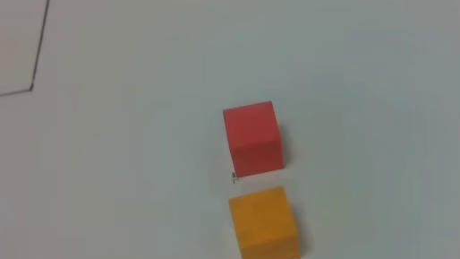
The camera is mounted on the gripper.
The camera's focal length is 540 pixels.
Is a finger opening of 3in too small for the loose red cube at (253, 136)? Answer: No.
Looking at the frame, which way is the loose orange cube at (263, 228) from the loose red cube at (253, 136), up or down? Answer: down
